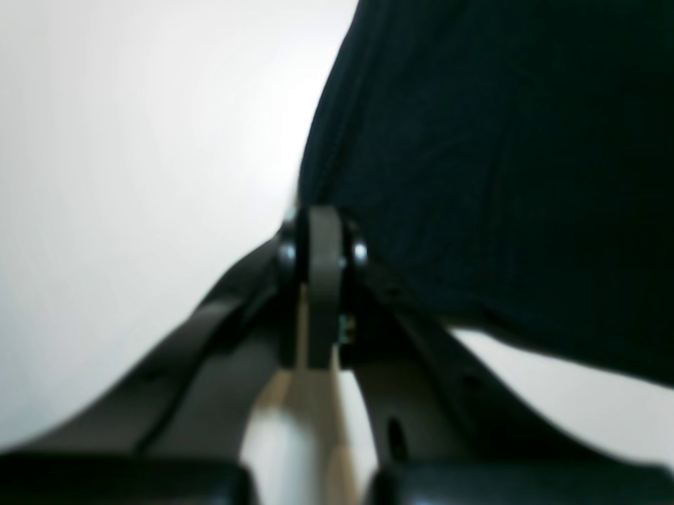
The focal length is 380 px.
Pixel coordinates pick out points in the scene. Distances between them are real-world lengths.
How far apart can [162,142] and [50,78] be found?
5.1 centimetres

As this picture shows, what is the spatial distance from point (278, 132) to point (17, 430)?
0.456 ft

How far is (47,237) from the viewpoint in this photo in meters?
0.13

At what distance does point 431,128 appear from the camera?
164 mm

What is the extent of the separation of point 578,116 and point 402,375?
0.17 meters

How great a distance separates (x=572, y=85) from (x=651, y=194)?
60mm

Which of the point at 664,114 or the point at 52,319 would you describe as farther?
the point at 664,114

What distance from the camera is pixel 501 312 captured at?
157mm

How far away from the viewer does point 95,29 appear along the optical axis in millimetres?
145

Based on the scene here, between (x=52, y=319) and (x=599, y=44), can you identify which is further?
(x=599, y=44)

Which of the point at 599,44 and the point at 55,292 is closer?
the point at 55,292

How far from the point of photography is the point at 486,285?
158 millimetres

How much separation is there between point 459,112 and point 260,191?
0.09 meters

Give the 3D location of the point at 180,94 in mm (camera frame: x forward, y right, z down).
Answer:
(145, -61, -62)

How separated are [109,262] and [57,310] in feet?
0.08

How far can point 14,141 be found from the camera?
0.436ft

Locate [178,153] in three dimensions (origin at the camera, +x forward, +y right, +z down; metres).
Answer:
(0.141, -0.060, -0.037)

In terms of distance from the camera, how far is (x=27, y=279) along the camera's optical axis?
125mm

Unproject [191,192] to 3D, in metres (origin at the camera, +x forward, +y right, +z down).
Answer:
(0.139, -0.055, -0.022)

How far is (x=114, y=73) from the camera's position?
14.3 centimetres

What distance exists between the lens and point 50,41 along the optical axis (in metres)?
0.14
